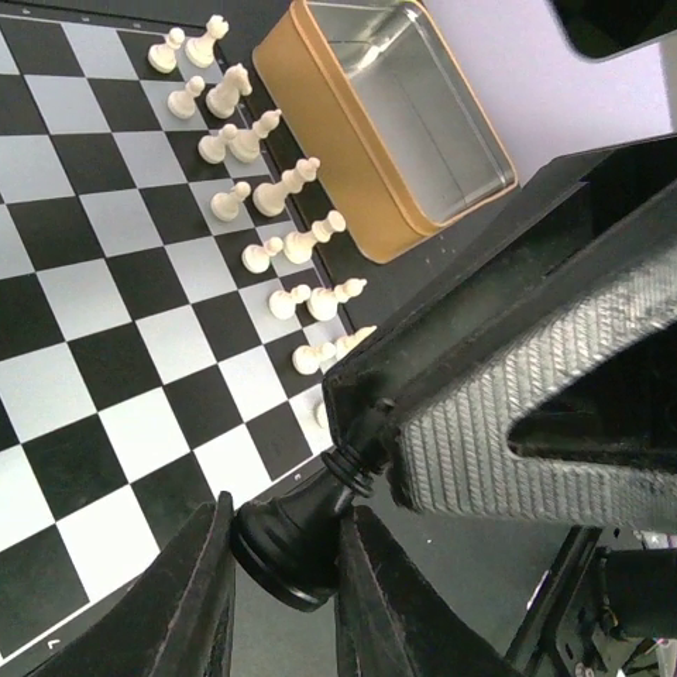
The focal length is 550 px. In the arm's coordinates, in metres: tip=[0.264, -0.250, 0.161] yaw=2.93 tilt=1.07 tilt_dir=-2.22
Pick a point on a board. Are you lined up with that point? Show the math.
Board: at (41, 284)
Going straight down, the gripper lands at: (286, 533)
Error right in the image ≈ -0.027 m
Error up in the image ≈ 0.110 m
Image right, in the arm's axes = (cos(yaw), sin(yaw)) = (cos(2.93), sin(2.93)) = (-0.978, 0.210)
Image up, in the arm's axes = (-sin(yaw), cos(yaw)) = (-0.210, -0.978)
Move = error right × image right + error up × image up = -0.027 × (-0.978, 0.210) + 0.110 × (-0.210, -0.978) = (0.003, -0.113) m
New position = tip + move = (0.264, -0.250) + (0.003, -0.113) = (0.267, -0.363) m
Distance to move = √(0.003² + (-0.113)²) = 0.113 m
Lined up (within 0.02 m)? 0.113 ≥ 0.02, so no
